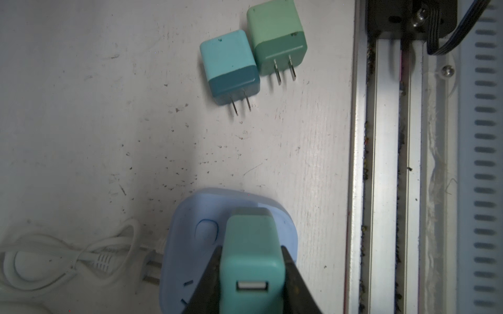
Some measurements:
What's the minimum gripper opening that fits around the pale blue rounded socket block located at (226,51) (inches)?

1.5 inches

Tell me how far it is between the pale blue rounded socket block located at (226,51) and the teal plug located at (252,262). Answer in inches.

5.4 inches

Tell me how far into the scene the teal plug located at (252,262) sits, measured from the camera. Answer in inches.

2.6 inches

